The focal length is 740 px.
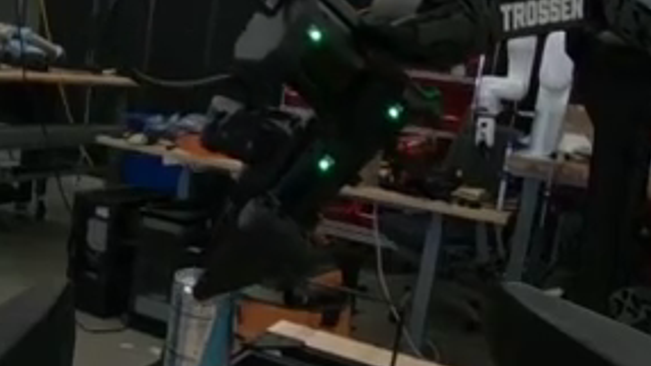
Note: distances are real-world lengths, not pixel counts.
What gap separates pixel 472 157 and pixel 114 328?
5.397ft

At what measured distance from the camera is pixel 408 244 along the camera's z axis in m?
3.472

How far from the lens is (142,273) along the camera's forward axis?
319.8 centimetres

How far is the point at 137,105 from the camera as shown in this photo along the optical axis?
463.2 cm

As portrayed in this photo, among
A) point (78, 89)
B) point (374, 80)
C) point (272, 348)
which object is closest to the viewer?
point (374, 80)

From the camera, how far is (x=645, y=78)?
2.169ft

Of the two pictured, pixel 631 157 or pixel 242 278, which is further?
pixel 631 157

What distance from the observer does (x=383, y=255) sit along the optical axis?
11.613 feet

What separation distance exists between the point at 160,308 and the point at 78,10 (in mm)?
2395

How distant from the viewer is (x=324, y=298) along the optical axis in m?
2.901

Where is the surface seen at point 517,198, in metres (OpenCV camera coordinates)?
(0.730, 0.063, 2.962)

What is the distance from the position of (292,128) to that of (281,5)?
84 millimetres

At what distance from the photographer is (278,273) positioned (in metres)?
0.499

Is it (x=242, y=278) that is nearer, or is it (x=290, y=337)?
(x=242, y=278)

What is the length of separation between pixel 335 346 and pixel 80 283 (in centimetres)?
258.9

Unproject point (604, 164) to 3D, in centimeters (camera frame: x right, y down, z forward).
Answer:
(24.6, -1.6, 69.4)

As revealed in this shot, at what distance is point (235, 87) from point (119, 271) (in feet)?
9.340

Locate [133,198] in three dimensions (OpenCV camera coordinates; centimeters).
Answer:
(-87.7, 7.2, 326.4)

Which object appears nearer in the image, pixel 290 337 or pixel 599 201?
pixel 599 201

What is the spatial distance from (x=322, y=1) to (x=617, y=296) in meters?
0.422

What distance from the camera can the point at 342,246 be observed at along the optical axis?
11.135 ft

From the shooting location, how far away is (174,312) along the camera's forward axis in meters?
0.564

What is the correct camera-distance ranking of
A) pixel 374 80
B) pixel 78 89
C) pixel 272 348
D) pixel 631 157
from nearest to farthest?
pixel 374 80, pixel 631 157, pixel 272 348, pixel 78 89
